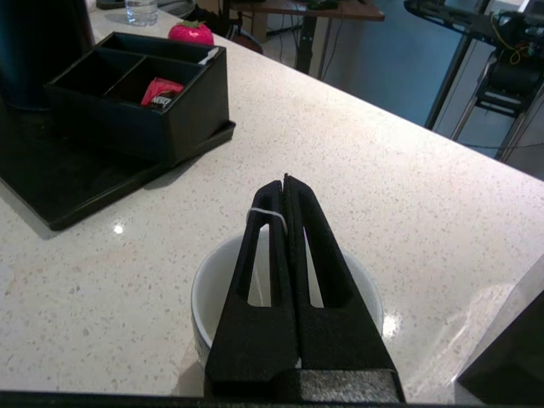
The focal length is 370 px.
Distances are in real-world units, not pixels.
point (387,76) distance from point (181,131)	142.3 centimetres
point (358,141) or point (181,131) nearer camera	Point (181,131)
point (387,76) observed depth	157.0 centimetres
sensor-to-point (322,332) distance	7.6 centimetres
